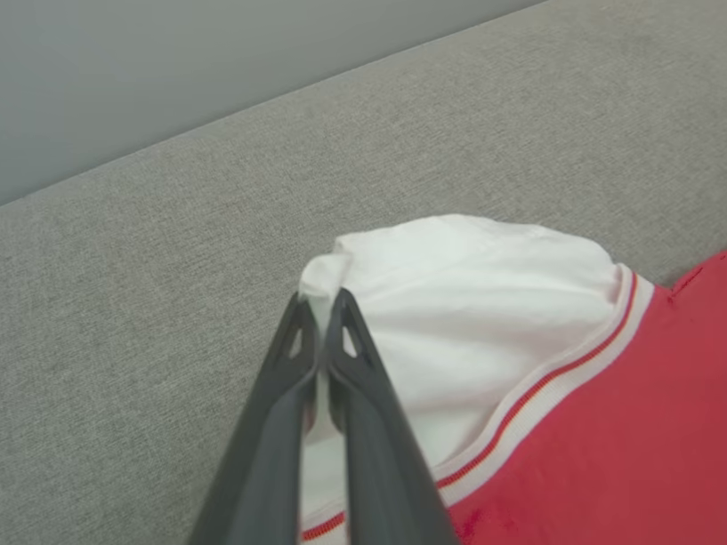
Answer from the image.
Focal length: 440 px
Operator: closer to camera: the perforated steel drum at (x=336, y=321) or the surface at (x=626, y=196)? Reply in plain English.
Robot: I can't find the perforated steel drum in this picture.
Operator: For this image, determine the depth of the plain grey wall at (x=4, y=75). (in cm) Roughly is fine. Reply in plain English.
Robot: Roughly 33 centimeters from the viewpoint.
